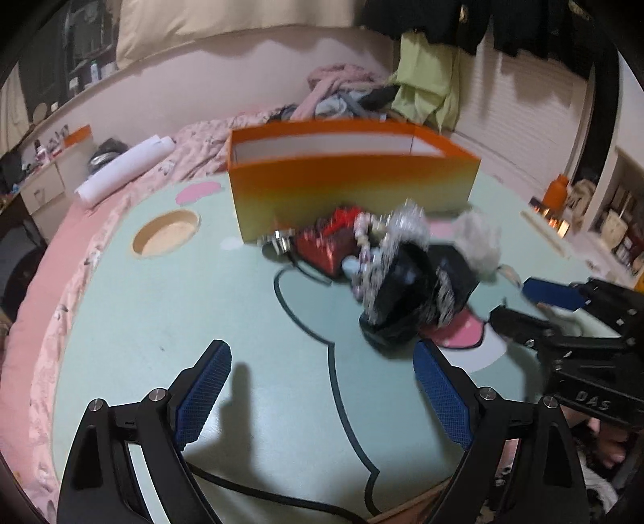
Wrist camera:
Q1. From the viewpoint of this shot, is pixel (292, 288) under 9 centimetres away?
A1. no

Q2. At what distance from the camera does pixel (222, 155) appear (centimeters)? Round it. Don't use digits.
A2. seventy-four centimetres

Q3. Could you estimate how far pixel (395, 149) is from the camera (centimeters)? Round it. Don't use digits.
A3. thirty centimetres

